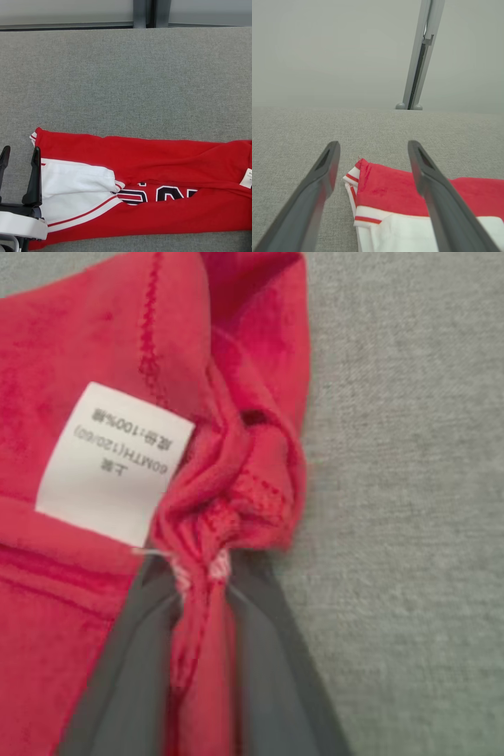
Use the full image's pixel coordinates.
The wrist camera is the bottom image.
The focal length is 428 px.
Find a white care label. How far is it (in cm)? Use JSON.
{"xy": [116, 461], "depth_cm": 8.9}
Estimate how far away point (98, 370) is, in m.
0.097
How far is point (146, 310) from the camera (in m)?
0.091
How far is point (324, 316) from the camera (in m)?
0.122
